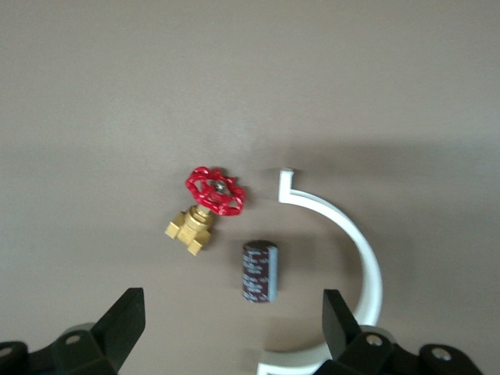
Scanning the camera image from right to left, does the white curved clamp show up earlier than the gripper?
Yes.
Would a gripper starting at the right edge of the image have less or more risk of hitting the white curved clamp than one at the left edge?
More.
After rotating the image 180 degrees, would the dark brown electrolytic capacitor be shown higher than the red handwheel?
Yes.
